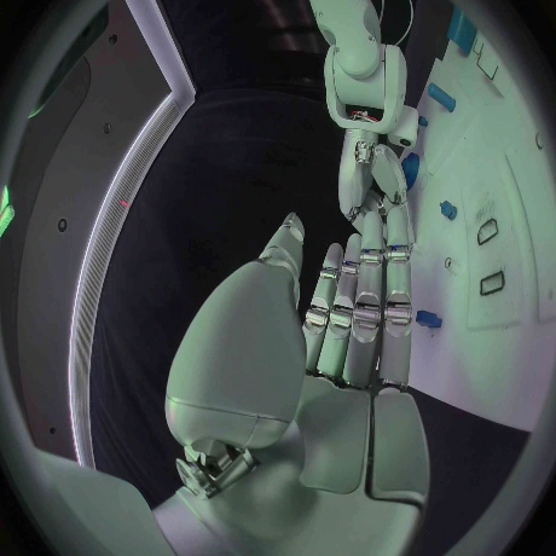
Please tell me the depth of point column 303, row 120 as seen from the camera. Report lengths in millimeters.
832 millimeters

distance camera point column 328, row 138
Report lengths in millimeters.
789 millimeters

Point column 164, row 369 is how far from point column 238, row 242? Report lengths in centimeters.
70.3 centimeters

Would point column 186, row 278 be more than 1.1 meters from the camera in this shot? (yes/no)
no

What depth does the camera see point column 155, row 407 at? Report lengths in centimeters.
71.4 centimeters

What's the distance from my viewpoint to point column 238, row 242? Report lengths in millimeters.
779 millimeters

